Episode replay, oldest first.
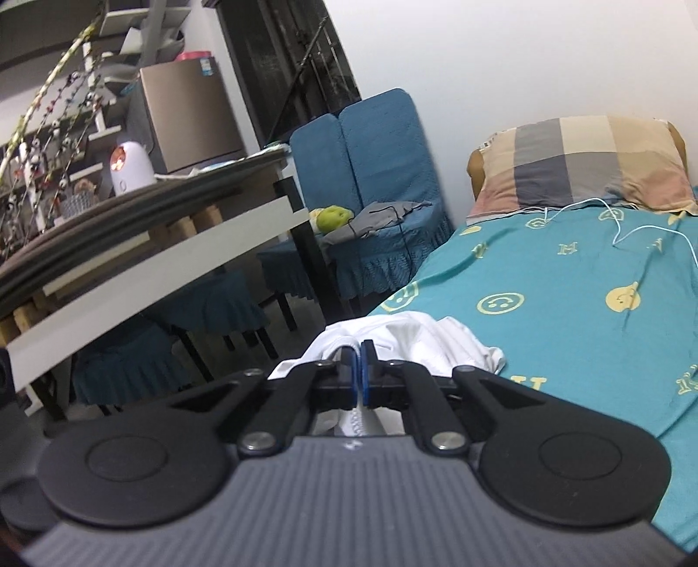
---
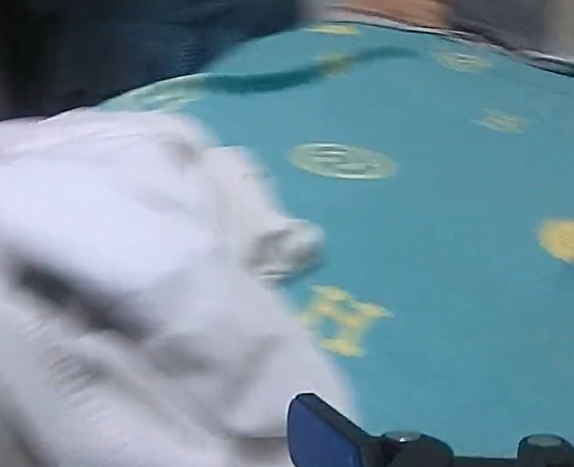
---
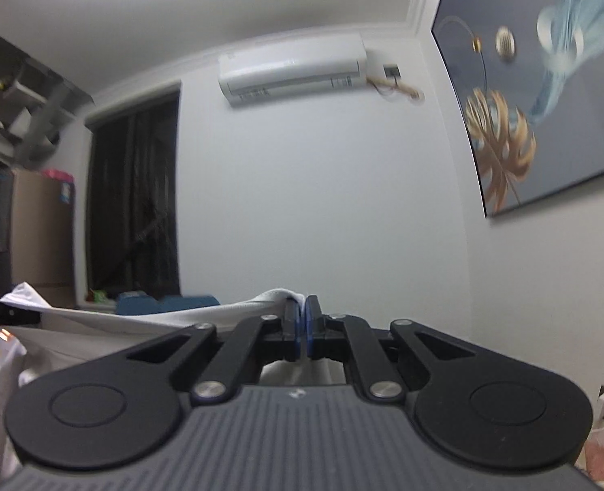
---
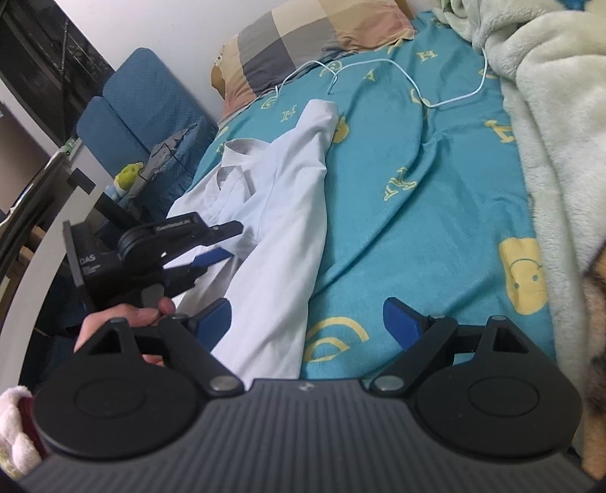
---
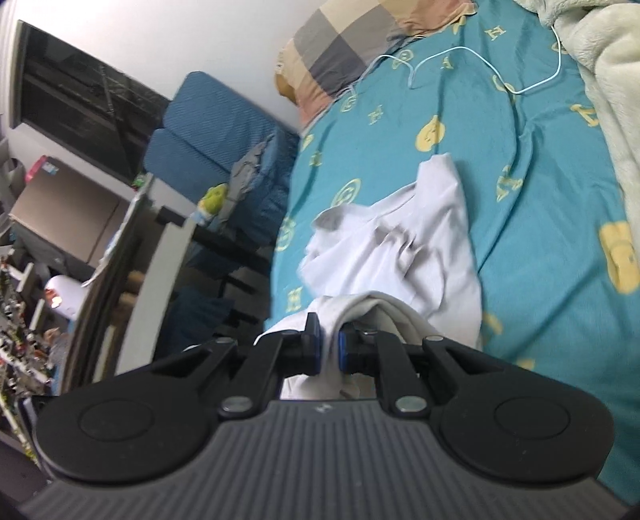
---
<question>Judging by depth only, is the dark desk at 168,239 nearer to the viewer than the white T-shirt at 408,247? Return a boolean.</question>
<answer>False</answer>
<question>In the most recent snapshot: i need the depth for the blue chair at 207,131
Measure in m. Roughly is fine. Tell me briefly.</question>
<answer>1.3 m.</answer>
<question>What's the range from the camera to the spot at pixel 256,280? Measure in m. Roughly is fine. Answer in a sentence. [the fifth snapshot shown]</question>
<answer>The spot at pixel 256,280 sits about 1.7 m away.</answer>
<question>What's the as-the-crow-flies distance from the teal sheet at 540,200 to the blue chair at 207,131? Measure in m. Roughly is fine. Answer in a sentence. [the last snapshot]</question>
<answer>The distance is about 1.4 m.</answer>
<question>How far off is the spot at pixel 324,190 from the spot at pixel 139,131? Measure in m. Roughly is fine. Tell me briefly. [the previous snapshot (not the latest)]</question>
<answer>Straight line: 1.3 m.</answer>
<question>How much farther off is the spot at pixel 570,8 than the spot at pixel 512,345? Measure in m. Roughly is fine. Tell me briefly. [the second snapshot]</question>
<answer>Close to 0.5 m.</answer>
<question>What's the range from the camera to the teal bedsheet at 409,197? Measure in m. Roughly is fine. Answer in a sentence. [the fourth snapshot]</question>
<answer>It's roughly 0.3 m from the lens.</answer>
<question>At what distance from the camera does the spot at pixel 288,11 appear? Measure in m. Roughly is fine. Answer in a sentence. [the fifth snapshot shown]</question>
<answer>Its depth is about 0.9 m.</answer>
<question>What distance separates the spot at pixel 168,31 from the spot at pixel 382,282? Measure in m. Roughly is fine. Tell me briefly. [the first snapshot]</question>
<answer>~2.6 m</answer>
